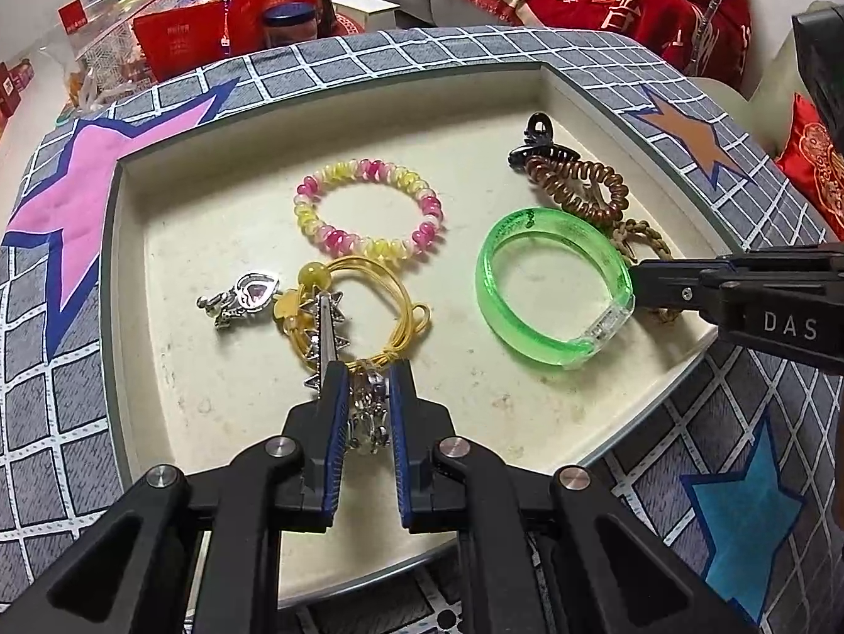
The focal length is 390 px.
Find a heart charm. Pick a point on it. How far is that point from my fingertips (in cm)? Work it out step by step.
Where the fingertips would meet: pixel (370, 374), depth ≈ 13.1 cm
Heart charm: pixel (250, 294), depth ≈ 15.9 cm
Ahead = object depth - fingertip depth = 15.9 - 13.1 = 2.8 cm
Right of the fingertips ≈ -5.0 cm
Down from the fingertips ≈ -2.6 cm
Total distance = sqrt(ahead^2 + right^2 + down^2) = sqrt(2.8^2 + (-5.0)^2 + (-2.6)^2) = 6.3 cm
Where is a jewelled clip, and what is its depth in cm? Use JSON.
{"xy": [366, 412], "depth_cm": 12.6}
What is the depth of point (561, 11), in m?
0.809
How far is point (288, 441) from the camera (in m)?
0.079
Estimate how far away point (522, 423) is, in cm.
13.2
